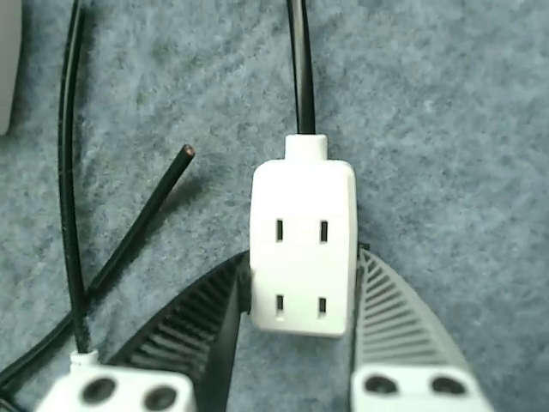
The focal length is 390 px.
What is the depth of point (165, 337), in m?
0.089
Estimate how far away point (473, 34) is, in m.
0.109
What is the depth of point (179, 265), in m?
0.131
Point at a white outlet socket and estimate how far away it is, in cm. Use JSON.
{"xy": [302, 215], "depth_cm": 10.3}
